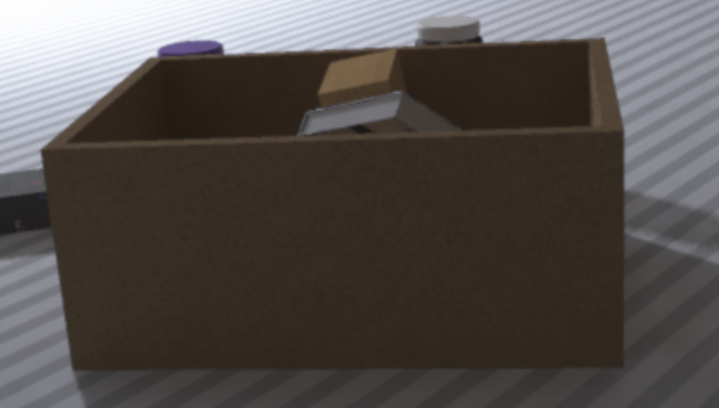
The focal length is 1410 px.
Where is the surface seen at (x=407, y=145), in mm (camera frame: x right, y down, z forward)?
(32, -39, 949)

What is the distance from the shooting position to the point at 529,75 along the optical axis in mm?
1215

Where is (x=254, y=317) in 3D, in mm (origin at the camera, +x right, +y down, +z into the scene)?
(-75, 81, 1002)

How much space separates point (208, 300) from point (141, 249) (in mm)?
60

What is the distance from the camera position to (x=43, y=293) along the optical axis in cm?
119.2

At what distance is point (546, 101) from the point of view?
122.0cm

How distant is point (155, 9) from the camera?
2.531 metres

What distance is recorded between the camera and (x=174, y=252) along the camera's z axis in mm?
993

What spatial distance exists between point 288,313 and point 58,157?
0.195 metres

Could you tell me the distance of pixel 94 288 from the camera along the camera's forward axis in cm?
101.0

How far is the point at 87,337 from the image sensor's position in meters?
1.023

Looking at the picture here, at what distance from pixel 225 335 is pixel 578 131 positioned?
0.949 ft

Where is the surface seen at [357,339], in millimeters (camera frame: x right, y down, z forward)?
(-1, 96, 998)

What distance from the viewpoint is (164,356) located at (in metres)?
1.020

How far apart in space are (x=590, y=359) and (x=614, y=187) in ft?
0.412

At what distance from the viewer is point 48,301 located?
1.172m
